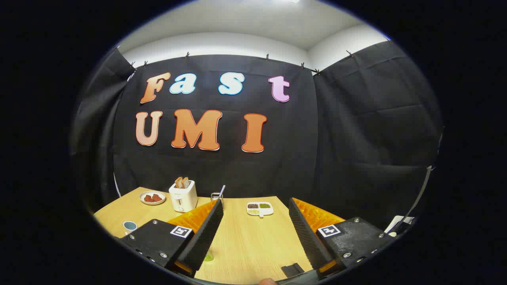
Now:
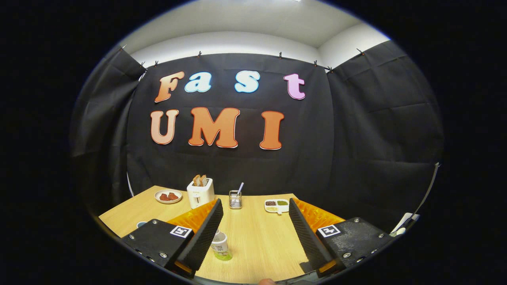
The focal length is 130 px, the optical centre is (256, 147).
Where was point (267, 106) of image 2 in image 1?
[250, 109]
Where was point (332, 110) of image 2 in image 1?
[317, 113]
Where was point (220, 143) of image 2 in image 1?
[201, 146]
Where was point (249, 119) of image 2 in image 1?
[232, 121]
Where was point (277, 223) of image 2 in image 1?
[258, 225]
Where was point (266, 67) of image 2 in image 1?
[251, 69]
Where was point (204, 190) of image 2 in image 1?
[186, 192]
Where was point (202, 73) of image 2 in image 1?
[188, 74]
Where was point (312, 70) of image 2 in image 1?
[298, 72]
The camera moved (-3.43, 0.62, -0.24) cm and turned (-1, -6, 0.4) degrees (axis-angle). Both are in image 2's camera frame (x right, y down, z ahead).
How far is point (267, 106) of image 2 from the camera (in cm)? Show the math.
Same point in image 1: (250, 109)
Lens distortion: too large to triangulate
Estimated depth ≈ 90.7 cm
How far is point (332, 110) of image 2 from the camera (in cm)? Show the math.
Same point in image 1: (317, 113)
Lens distortion: too large to triangulate
Estimated depth ≈ 98.5 cm
